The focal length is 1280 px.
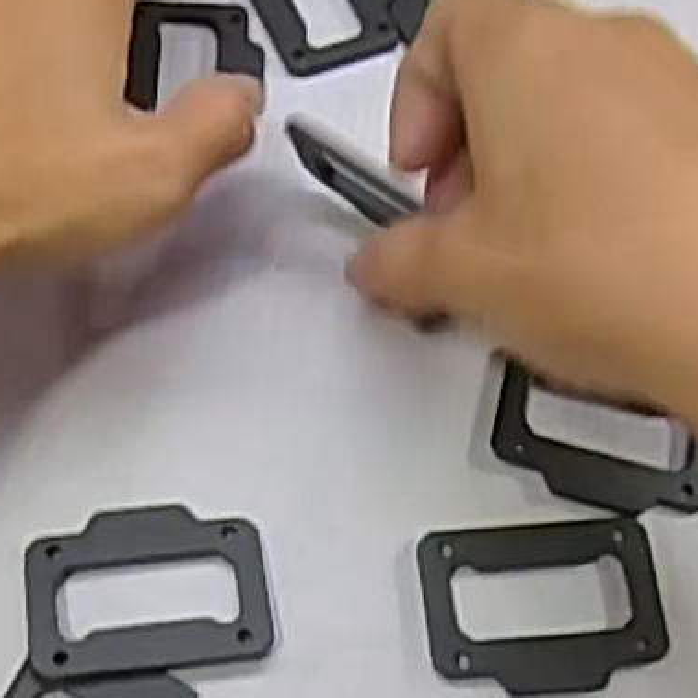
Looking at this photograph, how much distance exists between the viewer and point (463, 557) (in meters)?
0.284

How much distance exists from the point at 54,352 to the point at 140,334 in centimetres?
2.1

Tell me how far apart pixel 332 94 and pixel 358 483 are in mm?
114

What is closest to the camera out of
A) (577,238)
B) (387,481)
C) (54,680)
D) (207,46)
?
(577,238)

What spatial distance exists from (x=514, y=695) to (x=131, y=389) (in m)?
0.111

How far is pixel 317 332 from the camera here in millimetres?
308

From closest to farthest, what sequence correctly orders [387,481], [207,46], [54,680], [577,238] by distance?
[577,238], [54,680], [387,481], [207,46]

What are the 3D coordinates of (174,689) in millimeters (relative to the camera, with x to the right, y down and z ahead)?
(-37, 72, 264)

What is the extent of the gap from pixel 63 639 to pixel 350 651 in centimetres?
6.1

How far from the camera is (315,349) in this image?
30.6 centimetres

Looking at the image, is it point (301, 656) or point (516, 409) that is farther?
point (516, 409)

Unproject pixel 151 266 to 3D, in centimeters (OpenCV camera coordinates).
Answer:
(-4.9, -2.1, 31.7)

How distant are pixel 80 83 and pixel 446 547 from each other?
126mm

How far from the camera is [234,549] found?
0.279 meters

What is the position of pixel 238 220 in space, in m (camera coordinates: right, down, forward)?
(-0.028, -0.033, 0.328)

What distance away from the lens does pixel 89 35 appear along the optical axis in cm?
26.1

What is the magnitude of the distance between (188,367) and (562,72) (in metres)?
0.115

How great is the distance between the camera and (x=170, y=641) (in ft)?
0.872

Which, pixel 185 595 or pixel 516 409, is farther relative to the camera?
pixel 516 409

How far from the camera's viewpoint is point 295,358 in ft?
1.000

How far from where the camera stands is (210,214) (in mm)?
328

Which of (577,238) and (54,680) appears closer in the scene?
(577,238)

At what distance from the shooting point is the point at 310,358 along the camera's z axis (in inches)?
11.99
